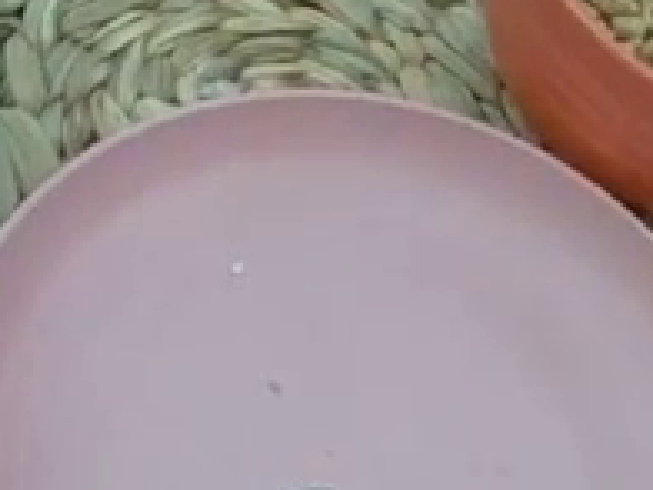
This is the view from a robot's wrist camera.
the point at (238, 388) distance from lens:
26.7 cm.
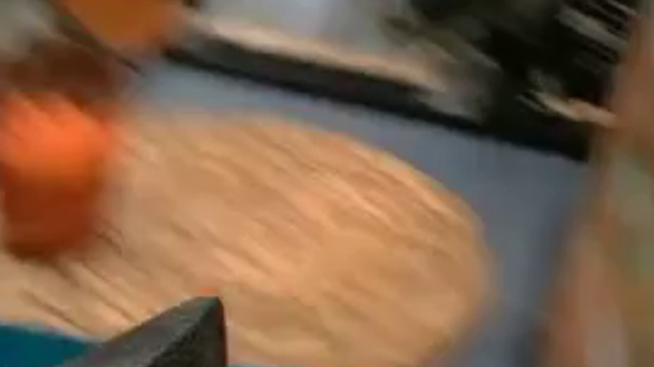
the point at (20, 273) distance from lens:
47.5 cm.
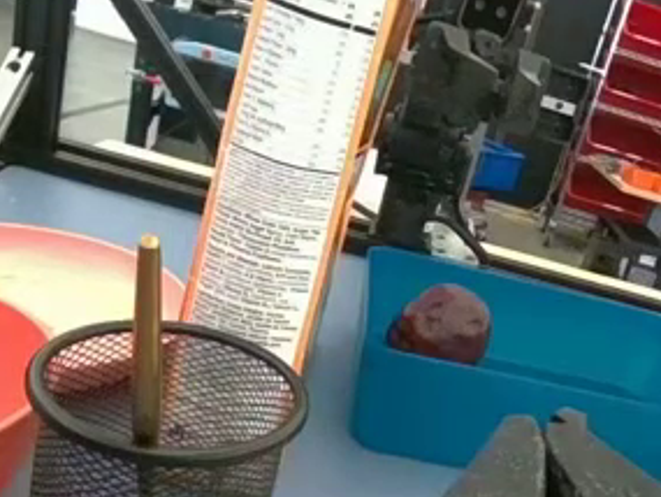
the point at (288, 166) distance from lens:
29.9 cm.
